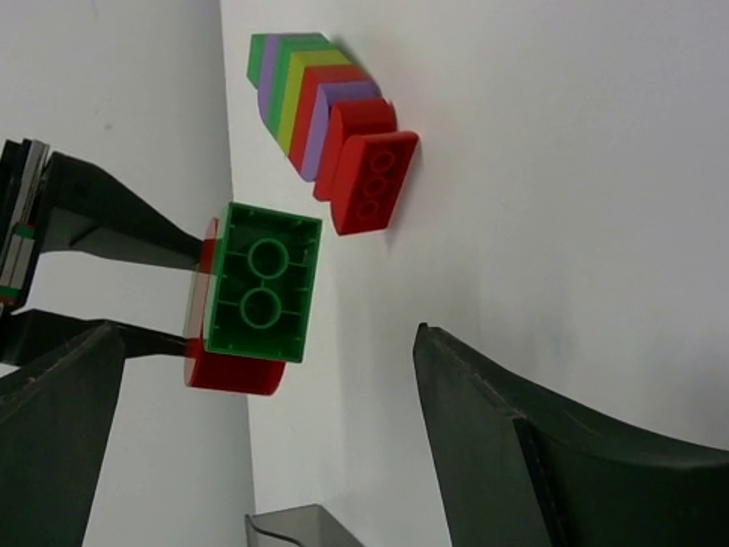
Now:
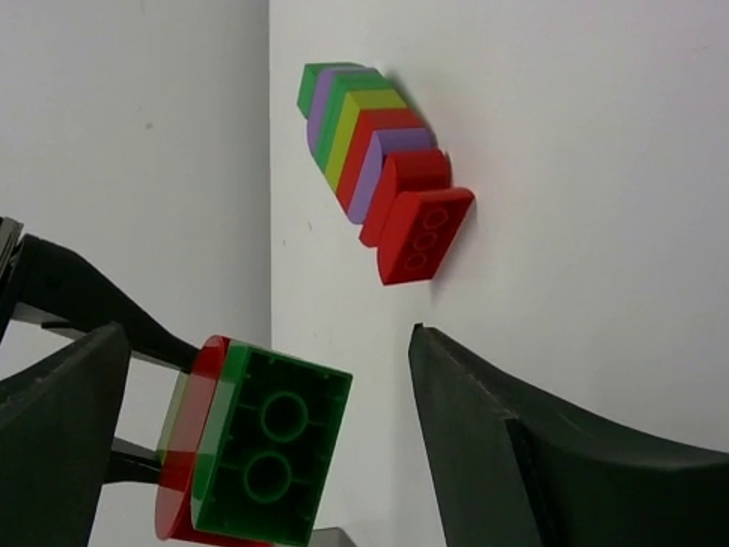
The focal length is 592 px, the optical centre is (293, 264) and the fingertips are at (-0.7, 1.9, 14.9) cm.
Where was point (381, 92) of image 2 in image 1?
[326, 52]
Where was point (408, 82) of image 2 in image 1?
[351, 42]
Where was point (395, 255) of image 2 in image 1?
[346, 202]
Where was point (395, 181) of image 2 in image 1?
[342, 129]
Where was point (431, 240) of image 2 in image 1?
[381, 185]
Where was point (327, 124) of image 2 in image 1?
[276, 89]
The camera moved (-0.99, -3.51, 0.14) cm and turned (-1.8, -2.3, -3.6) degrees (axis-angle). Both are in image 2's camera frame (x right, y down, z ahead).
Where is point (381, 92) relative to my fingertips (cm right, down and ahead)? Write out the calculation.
Match in image 1: (326, 52)
Lens distortion: small
With the camera's turn undone = (326, 52) rotated by (1.8, 2.3, 3.6) degrees = (364, 33)
Disparity in y = 33 - 92 = -59 px
Pixels from centre = 33 - 264 = -231 px
Depth = (focal length × move down - pixels from centre × move ahead) / disparity = (592 × (-3.51) - (-231) × 0.14) / (-59) = (-2077.92 - (-32.34)) / (-59) = -2045.58 / (-59) = 34.7 cm
Right of the camera = (x - centre x) × depth / focal length = (381 - 293) × 34.7 / 592 = 5.2 cm
Down from the camera = (y - centre y) × depth / focal length = (92 - 264) × 34.7 / 592 = -10.1 cm
Offset = (right, down, depth) - fingertips = (5.2, -10.1, 34.7) - (-0.7, 1.9, 14.9) = (5.9, -12.0, 19.8) cm
Between the fingers? no
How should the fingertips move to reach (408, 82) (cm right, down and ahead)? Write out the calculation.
Match in image 1: (351, 42)
Lens distortion: small
With the camera's turn undone = (351, 42) rotated by (1.8, 2.3, 3.6) degrees = (391, 24)
Disparity in y = 24 - 82 = -58 px
Pixels from centre = 24 - 264 = -240 px
Depth = (focal length × move down - pixels from centre × move ahead) / disparity = (592 × (-3.51) - (-240) × 0.14) / (-58) = (-2077.92 - (-33.6)) / (-58) = -2044.32 / (-58) = 35.2 cm
Right of the camera = (x - centre x) × depth / focal length = (408 - 293) × 35.2 / 592 = 6.8 cm
Down from the camera = (y - centre y) × depth / focal length = (82 - 264) × 35.2 / 592 = -10.8 cm
Offset = (right, down, depth) - fingertips = (6.8, -10.8, 35.2) - (-0.7, 1.9, 14.9) = (7.5, -12.7, 20.3) cm
Between the fingers? no
